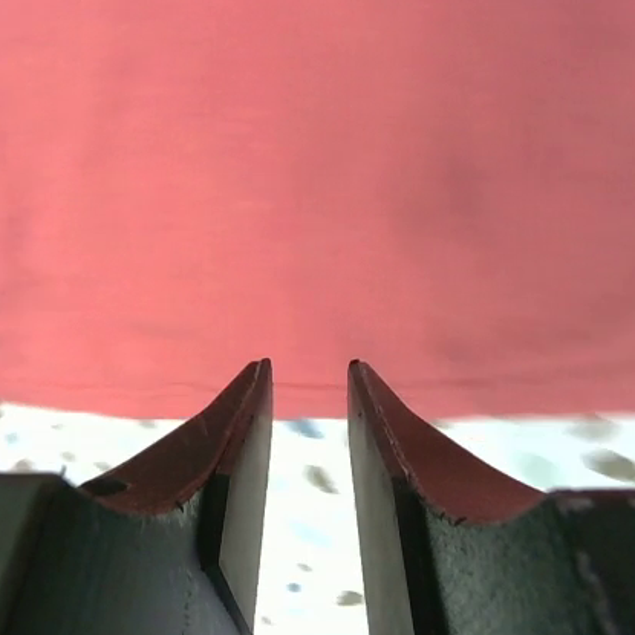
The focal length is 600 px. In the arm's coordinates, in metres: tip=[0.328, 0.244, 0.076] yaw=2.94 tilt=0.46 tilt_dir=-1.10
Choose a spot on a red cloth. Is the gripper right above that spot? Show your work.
Red cloth: at (476, 159)
Spot straight below the gripper: (367, 258)
Error right in the picture ≈ 0.032 m
Error up in the picture ≈ 0.037 m
Picture right, in the arm's axes = (cos(yaw), sin(yaw)) = (cos(2.94), sin(2.94)) = (-0.980, 0.200)
Picture up, in the arm's axes = (-sin(yaw), cos(yaw)) = (-0.200, -0.980)
Move = error right × picture right + error up × picture up = 0.032 × (-0.980, 0.200) + 0.037 × (-0.200, -0.980) = (-0.039, -0.030) m
New position = tip + move = (0.328, 0.244) + (-0.039, -0.030) = (0.289, 0.214) m
Length of the move = √((-0.039)² + (-0.030)²) = 0.049 m
Lined up (within 0.02 m)? 0.049 ≥ 0.02, so no
